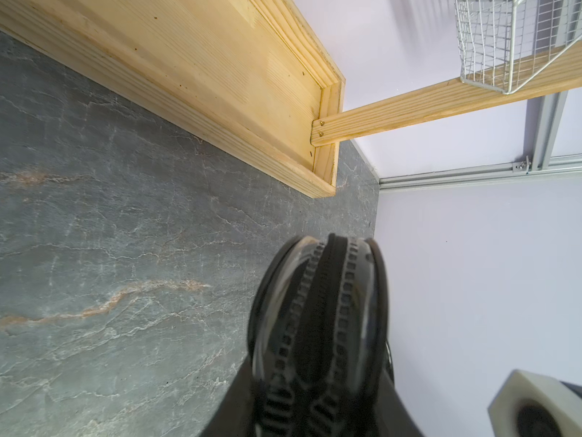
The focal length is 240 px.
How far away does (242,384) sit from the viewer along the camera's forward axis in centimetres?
6.5

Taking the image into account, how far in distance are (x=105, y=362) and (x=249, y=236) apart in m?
0.195

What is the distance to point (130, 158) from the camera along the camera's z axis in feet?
0.816

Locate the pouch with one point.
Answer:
(318, 322)

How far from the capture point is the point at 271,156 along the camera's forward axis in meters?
0.329

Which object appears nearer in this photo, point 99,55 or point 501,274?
point 99,55

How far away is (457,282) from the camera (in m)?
0.610

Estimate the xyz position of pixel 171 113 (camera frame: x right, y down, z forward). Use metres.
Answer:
(-0.124, -0.103, 0.262)

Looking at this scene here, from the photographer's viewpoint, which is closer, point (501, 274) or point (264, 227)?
point (264, 227)

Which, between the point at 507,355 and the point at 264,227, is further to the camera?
the point at 507,355

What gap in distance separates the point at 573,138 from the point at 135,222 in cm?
81.7

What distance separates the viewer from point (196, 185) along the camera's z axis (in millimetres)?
301

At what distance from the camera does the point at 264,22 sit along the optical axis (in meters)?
0.384

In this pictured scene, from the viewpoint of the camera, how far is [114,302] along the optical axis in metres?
0.238

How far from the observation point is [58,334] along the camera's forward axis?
0.209 metres

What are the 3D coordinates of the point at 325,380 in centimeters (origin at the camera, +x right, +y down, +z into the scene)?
(0.9, 3.7, 6.0)

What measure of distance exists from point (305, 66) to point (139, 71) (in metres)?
0.328

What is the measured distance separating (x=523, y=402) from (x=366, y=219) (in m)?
0.623
